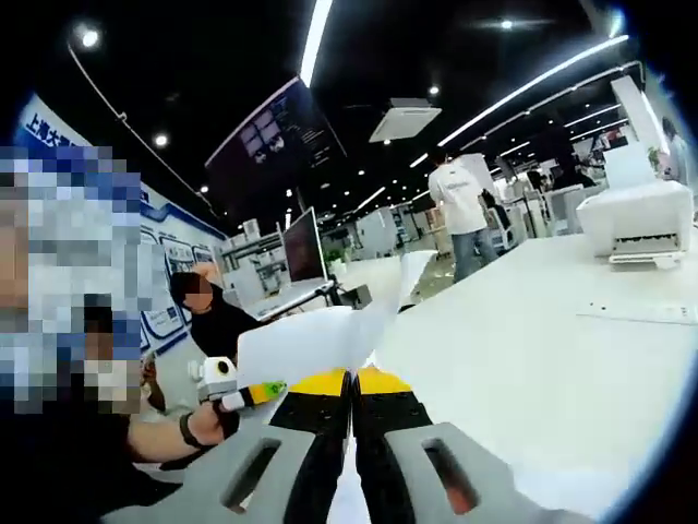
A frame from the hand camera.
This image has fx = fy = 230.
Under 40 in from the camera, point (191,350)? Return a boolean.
false

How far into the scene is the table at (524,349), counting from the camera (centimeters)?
25 cm

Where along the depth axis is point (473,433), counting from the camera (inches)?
7 in

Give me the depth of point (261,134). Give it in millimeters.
693 mm

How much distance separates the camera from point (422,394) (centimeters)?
27 cm

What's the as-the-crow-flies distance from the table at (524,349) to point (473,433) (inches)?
6 in

